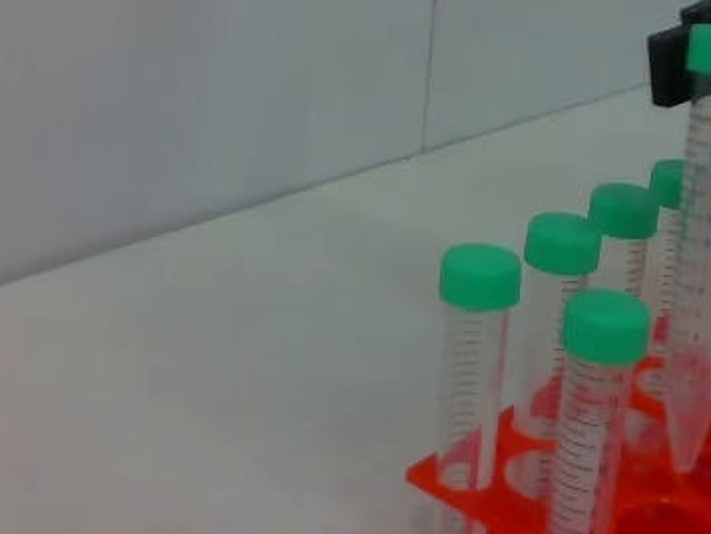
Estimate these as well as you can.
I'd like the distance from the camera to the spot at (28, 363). ~49 centimetres
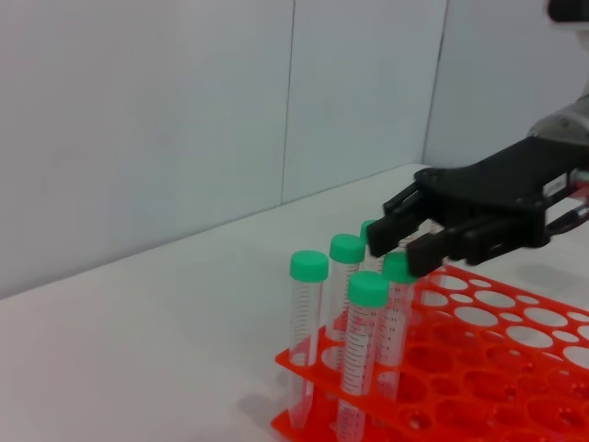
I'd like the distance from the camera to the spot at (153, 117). ~55 centimetres
